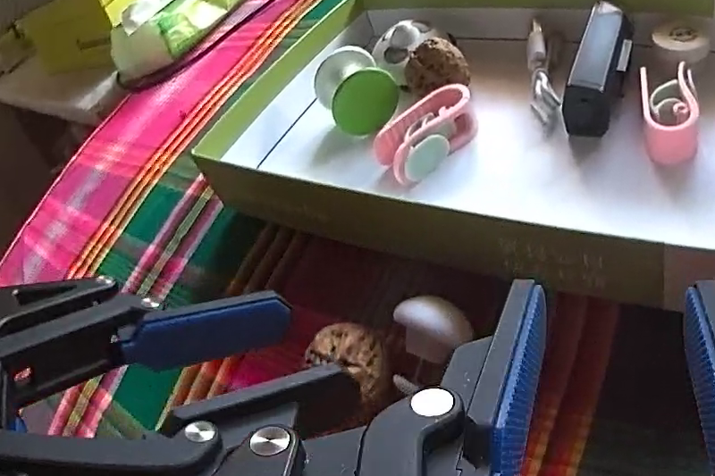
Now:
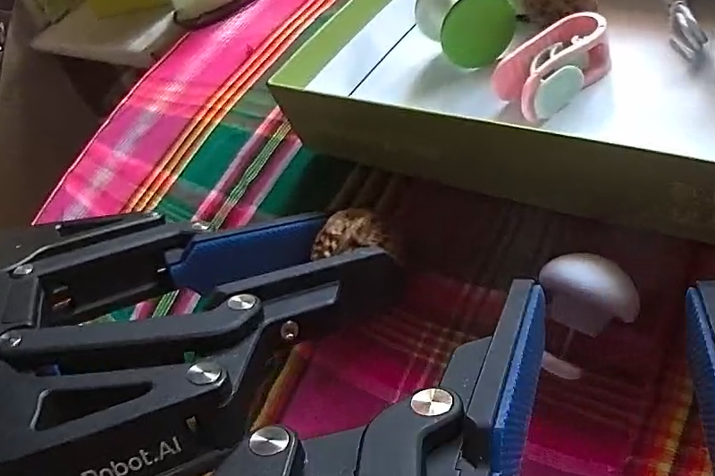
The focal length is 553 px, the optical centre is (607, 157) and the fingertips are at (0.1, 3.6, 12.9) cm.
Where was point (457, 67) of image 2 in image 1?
[349, 135]
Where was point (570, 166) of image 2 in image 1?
[428, 226]
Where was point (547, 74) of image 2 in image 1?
[416, 142]
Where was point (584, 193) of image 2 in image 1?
[440, 247]
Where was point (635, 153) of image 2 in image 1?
[469, 216]
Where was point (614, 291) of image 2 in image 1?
[452, 327]
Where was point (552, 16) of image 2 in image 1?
[427, 88]
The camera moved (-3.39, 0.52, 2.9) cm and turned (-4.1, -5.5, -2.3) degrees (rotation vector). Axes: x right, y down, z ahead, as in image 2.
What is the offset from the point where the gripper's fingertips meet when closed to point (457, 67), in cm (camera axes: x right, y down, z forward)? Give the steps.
Same point in image 1: (349, 135)
Lens distortion: too large to triangulate
Estimated depth ≈ 22.1 cm
Right of the camera ≈ -6.2 cm
Down from the camera ≈ -3.7 cm
From the fingertips = (right, down, depth) − fingertips = (-6.2, -3.7, 22.1) − (0.1, 3.6, 12.9) = (-6.3, -7.3, 9.2) cm
If I closed now, would that point be between the fingertips? no
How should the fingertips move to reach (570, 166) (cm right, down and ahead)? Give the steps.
Same point in image 1: (428, 226)
Lens distortion: too large to triangulate
Estimated depth ≈ 14.4 cm
Right of the camera = (x − centre x) × depth ÷ focal length = (570 − 607) × 14.4 ÷ 553 = -1.0 cm
Down from the camera = (y − centre y) × depth ÷ focal length = (166 − 157) × 14.4 ÷ 553 = 0.2 cm
From the fingertips = (right, down, depth) − fingertips = (-1.0, 0.2, 14.4) − (0.1, 3.6, 12.9) = (-1.1, -3.4, 1.5) cm
If I closed now, would that point be between the fingertips? no
